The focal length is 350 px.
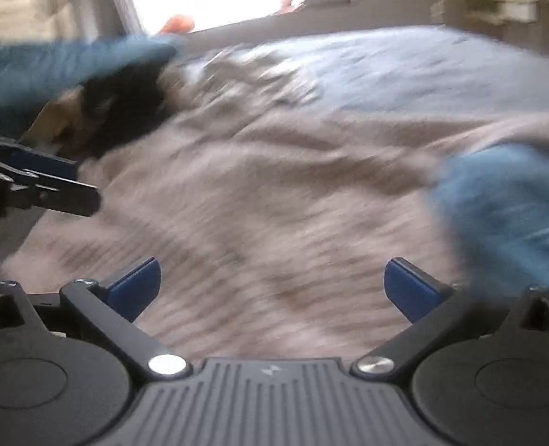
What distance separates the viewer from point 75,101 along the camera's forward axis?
1.979ft

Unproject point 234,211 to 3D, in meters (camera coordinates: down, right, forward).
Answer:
(-0.010, -0.037, 0.324)

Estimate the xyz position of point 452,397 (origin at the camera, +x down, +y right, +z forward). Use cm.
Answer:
(3.1, 3.1, 5.0)

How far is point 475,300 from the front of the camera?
8.0cm

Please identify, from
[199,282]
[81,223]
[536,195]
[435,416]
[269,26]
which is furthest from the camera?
[269,26]

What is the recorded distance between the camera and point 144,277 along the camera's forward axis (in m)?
0.113

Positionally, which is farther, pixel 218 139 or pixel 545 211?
pixel 218 139

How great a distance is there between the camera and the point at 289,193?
13.02 inches

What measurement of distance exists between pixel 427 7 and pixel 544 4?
894 millimetres

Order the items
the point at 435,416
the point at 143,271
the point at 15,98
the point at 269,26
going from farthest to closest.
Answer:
1. the point at 269,26
2. the point at 15,98
3. the point at 143,271
4. the point at 435,416

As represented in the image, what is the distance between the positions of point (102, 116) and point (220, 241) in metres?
0.514

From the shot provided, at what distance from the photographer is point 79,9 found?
6.026 ft

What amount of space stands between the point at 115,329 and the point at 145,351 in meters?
0.012

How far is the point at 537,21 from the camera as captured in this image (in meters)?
1.197

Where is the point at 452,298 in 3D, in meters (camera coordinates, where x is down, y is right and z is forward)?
(0.021, 0.046, 0.083)

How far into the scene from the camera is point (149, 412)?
0.164ft

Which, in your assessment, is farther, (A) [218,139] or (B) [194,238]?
(A) [218,139]

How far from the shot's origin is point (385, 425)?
48mm

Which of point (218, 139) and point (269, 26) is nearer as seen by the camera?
point (218, 139)

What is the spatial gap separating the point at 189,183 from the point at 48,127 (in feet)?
1.448

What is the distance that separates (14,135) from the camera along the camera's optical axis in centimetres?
71.6

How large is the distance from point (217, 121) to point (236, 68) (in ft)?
1.106

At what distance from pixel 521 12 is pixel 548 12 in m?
0.168
